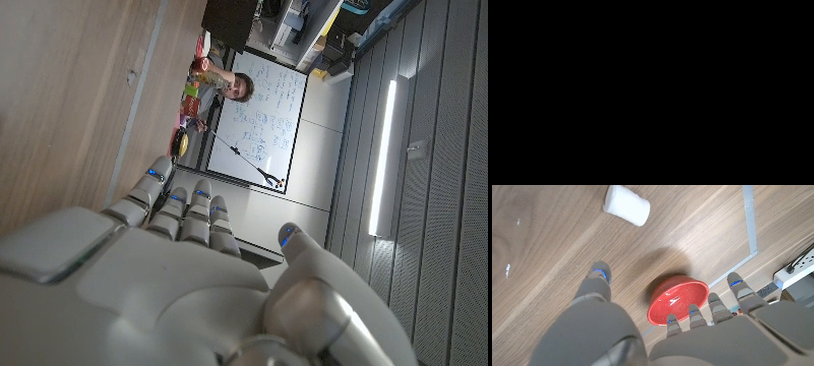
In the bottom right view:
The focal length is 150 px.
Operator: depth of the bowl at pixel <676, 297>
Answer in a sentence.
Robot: The bowl at pixel <676, 297> sits about 43.3 centimeters away.
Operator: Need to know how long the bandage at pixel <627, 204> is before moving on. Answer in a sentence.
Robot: I'd guess 5.8 centimeters.
